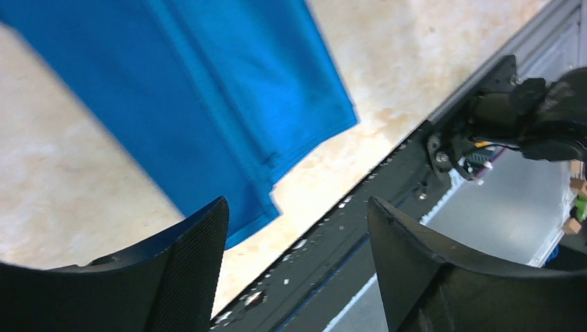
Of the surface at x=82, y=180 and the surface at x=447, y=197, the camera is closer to the surface at x=82, y=180.
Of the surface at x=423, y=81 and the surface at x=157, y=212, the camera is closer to the surface at x=157, y=212.
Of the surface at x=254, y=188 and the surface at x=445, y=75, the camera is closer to the surface at x=254, y=188.
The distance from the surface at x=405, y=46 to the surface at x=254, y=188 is 21 cm.
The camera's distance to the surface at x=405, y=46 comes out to 30 cm.
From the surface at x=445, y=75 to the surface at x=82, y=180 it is 37 cm.
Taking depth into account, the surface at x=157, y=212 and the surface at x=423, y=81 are 30 cm apart.
